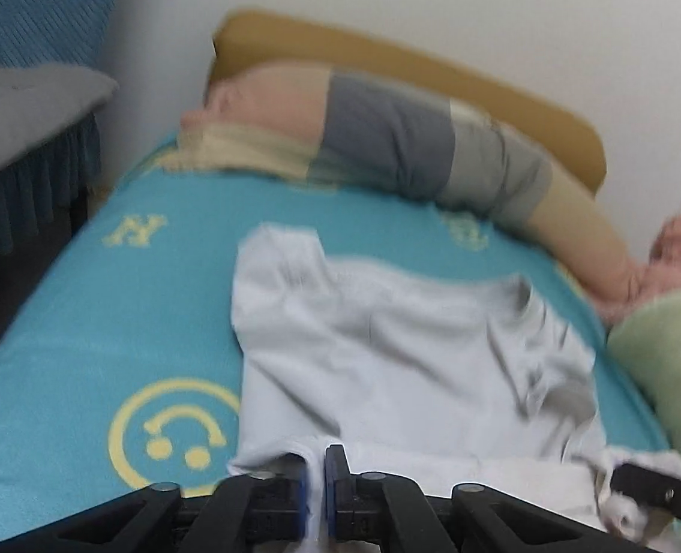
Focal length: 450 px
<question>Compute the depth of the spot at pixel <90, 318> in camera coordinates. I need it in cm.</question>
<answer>approximately 24.7 centimeters</answer>
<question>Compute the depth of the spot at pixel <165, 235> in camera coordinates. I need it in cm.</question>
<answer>approximately 34.3 centimeters</answer>
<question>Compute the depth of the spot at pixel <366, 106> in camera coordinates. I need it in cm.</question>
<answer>approximately 51.0 centimeters</answer>
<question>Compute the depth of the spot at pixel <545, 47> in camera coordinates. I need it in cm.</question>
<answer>approximately 81.9 centimeters</answer>
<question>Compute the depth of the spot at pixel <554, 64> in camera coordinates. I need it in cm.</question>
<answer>approximately 83.5 centimeters</answer>
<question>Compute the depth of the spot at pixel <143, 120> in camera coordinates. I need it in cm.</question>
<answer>approximately 98.0 centimeters</answer>
